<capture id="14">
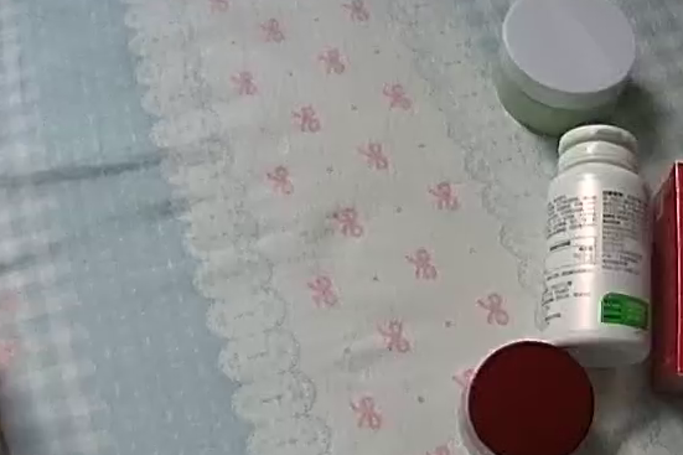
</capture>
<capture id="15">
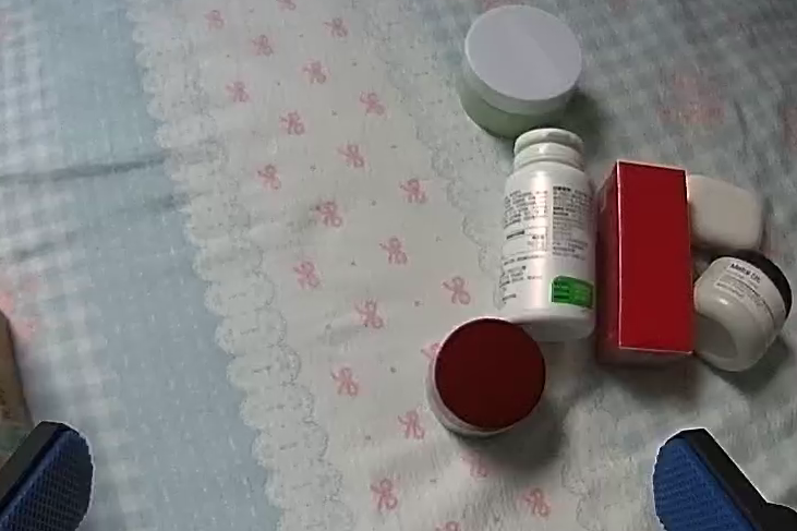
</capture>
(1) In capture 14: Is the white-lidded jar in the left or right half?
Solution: right
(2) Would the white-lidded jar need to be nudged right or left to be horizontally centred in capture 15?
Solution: left
